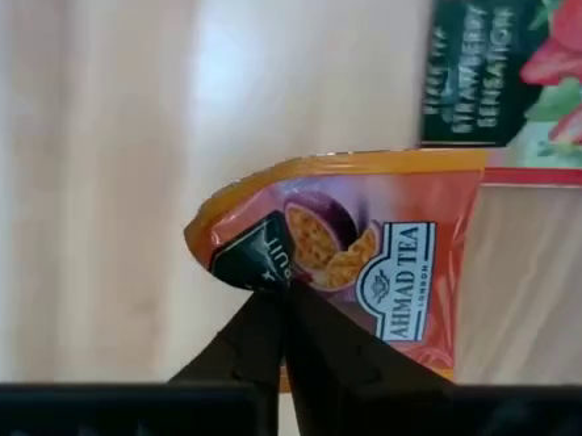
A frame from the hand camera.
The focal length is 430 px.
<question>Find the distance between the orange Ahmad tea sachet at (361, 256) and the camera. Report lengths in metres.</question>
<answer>about 0.103 m</answer>
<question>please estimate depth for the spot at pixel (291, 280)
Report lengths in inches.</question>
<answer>about 4.0 in</answer>
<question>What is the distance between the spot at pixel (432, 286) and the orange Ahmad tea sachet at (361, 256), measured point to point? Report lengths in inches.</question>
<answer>about 0.8 in</answer>
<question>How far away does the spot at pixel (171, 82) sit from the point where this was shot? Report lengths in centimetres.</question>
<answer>about 14.4 cm</answer>
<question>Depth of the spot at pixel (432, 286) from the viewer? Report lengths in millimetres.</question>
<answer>about 109 mm</answer>
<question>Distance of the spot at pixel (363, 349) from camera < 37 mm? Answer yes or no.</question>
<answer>no</answer>
